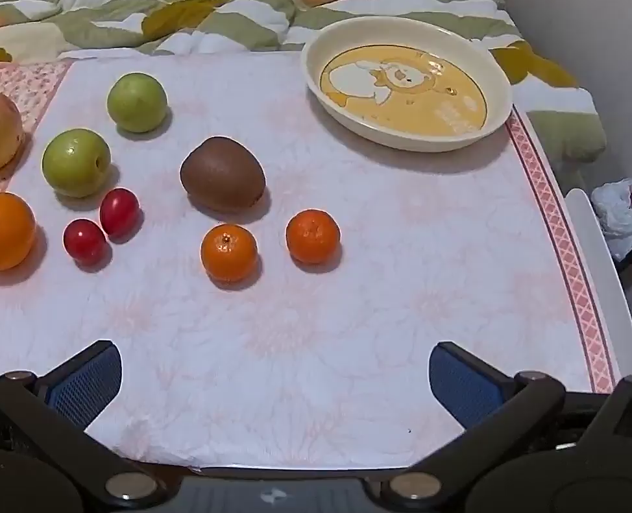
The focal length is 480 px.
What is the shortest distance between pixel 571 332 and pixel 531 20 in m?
1.08

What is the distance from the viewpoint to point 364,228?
0.35 meters

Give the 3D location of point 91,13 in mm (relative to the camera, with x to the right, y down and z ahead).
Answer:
(-449, -493, 821)

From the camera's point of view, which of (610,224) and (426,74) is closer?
(426,74)

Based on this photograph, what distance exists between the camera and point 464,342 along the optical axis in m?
0.30

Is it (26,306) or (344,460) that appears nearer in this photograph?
(344,460)

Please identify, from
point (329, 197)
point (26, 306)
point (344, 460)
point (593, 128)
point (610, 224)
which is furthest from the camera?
point (610, 224)

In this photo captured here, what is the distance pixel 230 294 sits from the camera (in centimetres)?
31.2

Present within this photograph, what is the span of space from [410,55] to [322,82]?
0.368 feet

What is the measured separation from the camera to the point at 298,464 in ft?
0.83

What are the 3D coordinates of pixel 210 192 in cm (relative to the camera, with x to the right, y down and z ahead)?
(-7.3, -4.4, 32.9)

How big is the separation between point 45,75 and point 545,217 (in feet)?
1.67

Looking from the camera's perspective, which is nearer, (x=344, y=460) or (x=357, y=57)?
(x=344, y=460)

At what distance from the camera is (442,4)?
2.946 feet

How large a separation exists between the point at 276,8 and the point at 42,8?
537 mm

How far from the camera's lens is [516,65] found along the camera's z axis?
2.087 feet

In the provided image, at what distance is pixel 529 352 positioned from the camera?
0.30m

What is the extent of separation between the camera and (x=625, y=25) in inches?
28.29

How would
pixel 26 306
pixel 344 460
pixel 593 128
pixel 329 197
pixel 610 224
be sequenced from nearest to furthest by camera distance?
pixel 344 460, pixel 26 306, pixel 329 197, pixel 593 128, pixel 610 224

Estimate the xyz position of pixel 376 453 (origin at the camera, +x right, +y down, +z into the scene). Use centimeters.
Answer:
(3.6, 11.2, 25.9)

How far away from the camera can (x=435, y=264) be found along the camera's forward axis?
336 mm

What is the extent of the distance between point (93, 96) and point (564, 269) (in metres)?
0.45
